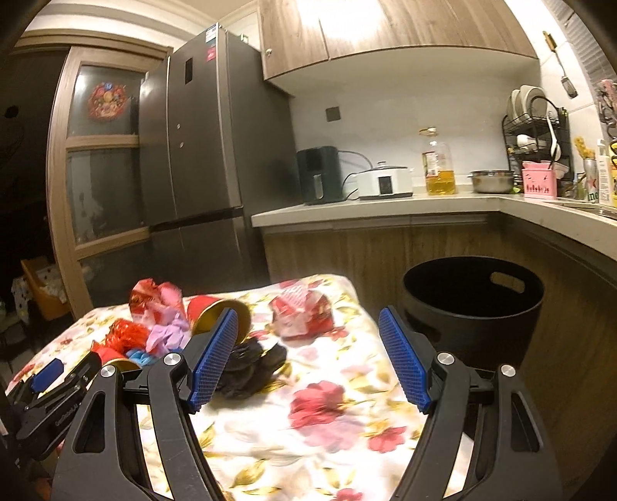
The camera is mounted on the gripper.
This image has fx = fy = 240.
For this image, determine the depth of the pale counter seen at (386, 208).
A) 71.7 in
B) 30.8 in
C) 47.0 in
B)
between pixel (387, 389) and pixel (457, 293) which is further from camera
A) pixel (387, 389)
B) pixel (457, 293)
B)
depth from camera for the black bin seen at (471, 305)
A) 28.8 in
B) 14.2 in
B)
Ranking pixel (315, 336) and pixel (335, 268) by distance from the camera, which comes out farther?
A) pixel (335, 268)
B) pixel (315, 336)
A)
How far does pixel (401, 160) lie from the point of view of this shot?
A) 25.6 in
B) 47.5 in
B)
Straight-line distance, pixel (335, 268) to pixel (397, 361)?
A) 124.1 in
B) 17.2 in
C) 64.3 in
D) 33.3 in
D)
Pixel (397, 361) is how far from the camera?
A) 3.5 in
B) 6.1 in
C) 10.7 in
A)
